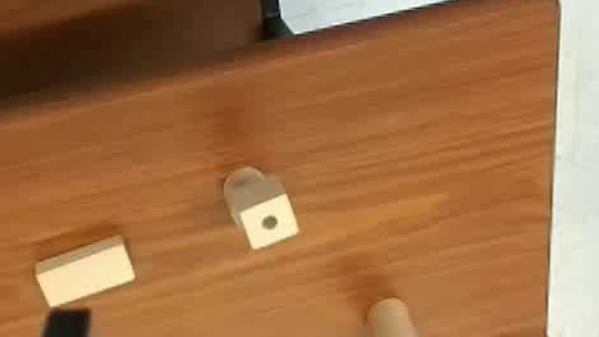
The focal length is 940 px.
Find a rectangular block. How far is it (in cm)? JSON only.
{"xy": [82, 271], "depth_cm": 60.8}
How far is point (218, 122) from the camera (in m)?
0.580
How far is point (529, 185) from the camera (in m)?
0.637
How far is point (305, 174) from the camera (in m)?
0.608
